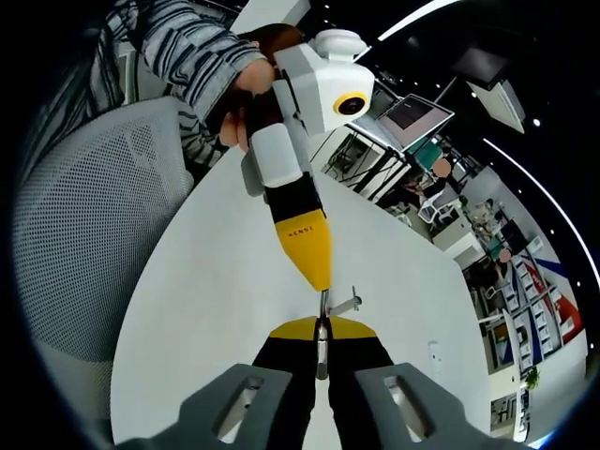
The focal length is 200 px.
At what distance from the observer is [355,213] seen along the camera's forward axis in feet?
1.707

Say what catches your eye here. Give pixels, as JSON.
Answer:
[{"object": "cotter pin", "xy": [324, 304]}]

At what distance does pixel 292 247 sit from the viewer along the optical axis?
0.291ft

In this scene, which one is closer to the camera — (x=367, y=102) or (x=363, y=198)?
(x=367, y=102)

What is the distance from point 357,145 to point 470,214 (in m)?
3.302

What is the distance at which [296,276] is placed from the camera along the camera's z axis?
298 millimetres

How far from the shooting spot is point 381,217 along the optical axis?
0.595 metres

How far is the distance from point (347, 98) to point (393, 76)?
16.850 feet

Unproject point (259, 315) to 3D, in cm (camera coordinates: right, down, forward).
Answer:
(-6.7, 10.8, 22.8)

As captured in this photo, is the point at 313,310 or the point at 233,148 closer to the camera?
the point at 313,310

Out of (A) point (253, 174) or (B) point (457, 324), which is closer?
(A) point (253, 174)

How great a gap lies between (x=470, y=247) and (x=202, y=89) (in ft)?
13.234

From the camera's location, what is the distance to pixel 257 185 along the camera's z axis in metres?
0.106

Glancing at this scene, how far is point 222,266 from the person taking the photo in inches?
9.44

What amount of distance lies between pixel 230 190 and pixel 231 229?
0.277 ft

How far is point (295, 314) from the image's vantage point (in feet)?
0.842

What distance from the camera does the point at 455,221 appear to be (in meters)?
2.880

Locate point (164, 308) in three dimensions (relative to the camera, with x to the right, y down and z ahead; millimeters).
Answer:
(-166, 88, 163)
